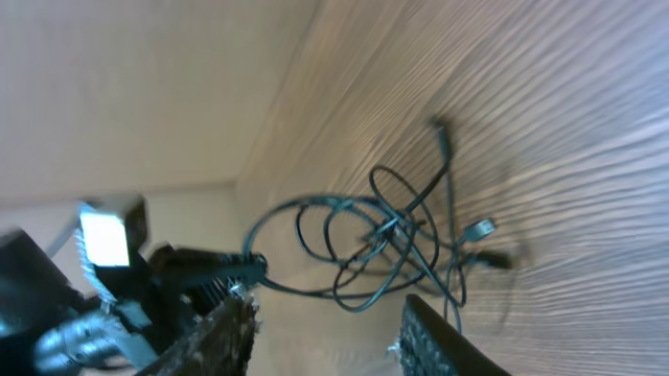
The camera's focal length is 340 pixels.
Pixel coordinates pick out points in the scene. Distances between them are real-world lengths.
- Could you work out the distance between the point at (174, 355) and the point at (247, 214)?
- 106.6 cm
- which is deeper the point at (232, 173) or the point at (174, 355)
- the point at (232, 173)
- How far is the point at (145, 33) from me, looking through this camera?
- 51.3 cm
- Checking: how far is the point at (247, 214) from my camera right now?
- 109.7 cm
